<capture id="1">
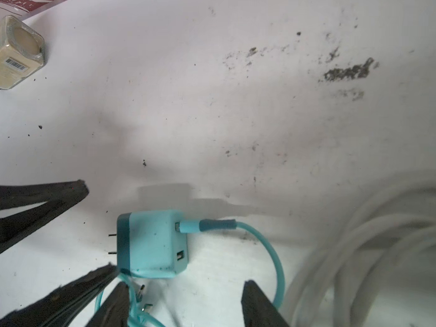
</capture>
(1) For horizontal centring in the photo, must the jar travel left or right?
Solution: Right.
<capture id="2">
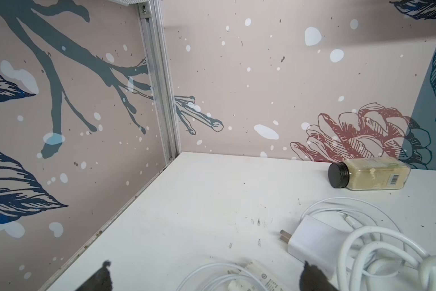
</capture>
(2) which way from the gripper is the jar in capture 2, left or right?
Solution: Right.
